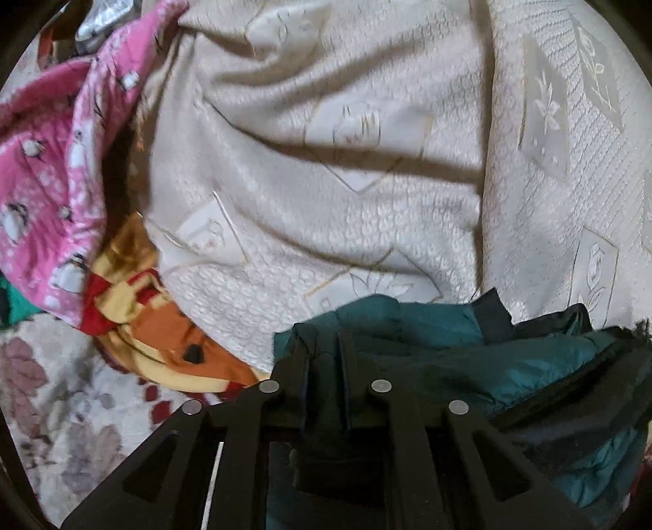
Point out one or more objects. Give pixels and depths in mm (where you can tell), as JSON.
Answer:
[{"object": "dark teal padded jacket", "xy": [468, 359]}, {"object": "pink printed blanket", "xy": [48, 183]}, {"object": "cream embossed bedspread", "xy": [326, 163], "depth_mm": 254}, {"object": "floral sheet", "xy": [61, 407]}]

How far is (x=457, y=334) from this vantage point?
17.9 centimetres

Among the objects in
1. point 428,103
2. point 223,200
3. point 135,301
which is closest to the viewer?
point 428,103

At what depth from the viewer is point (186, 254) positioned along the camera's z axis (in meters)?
0.236

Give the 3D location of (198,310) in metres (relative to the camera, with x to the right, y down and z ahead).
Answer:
(-0.119, 0.034, 0.209)

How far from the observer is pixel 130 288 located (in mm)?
209

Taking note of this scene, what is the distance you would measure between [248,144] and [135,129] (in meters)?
0.222

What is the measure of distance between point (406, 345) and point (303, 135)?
0.684 feet

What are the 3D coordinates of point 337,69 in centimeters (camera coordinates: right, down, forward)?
(1.0, -19.5, 18.2)

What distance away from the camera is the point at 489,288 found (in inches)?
7.74

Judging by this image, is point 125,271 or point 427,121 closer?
point 427,121

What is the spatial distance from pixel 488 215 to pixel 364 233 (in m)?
0.114

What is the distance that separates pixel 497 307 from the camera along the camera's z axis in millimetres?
183

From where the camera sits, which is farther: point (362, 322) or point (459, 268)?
point (459, 268)

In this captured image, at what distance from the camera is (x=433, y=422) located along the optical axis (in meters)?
0.064

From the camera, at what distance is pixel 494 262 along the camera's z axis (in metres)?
0.187

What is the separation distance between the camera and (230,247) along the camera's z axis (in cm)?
27.2

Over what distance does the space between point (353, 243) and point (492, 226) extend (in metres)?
0.125
